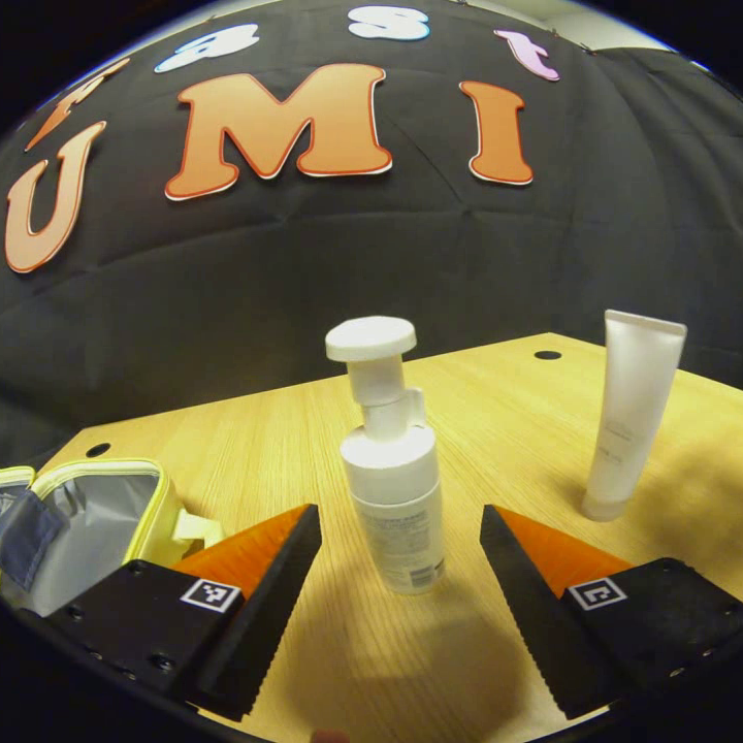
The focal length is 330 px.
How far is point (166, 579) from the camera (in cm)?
6.1
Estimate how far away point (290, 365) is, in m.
0.59
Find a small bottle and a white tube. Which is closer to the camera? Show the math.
Small bottle: pixel (387, 450), depth ≈ 12.8 cm
White tube: pixel (644, 342), depth ≈ 15.5 cm
Depths: 12.8 < 15.5
Answer: small bottle
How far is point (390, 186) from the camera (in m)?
0.49
